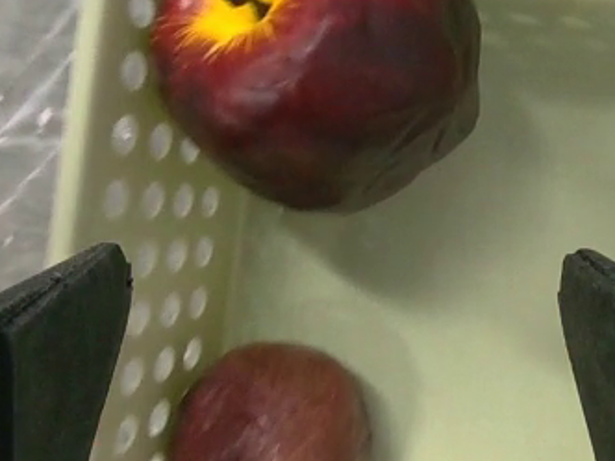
The horizontal offset in the image from the tool tip to the red apple at 312,50 is 9 mm left.
To reach the dark round fruit at 269,458, the hand has to go left.
To be level with the red apple at 312,50, the gripper must still advance 26 mm.
